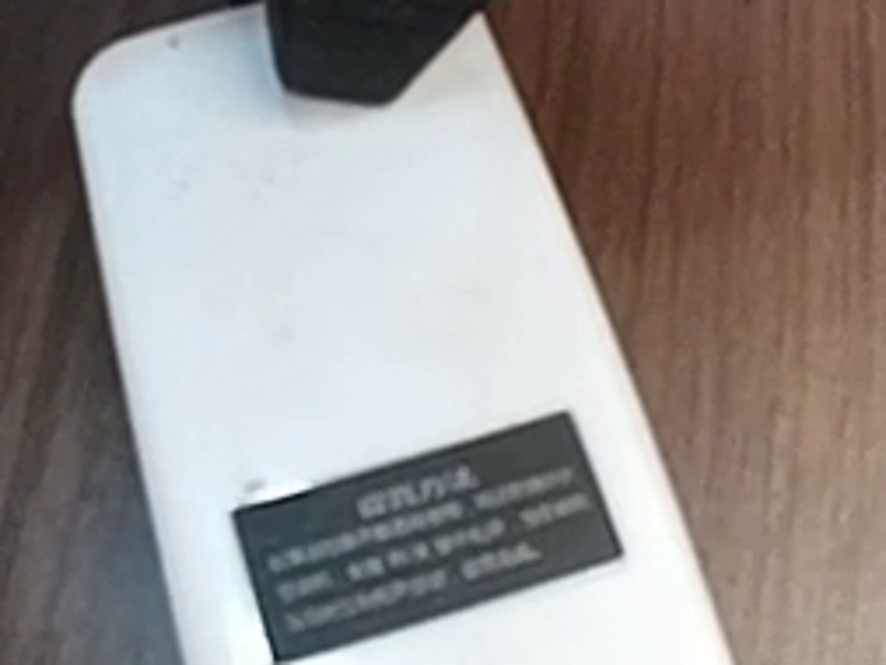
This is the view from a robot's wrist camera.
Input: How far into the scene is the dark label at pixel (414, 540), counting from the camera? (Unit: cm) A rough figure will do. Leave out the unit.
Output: 12
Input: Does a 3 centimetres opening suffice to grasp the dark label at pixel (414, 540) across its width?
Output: Yep
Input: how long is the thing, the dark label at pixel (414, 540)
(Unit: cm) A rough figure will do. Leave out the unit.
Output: 4
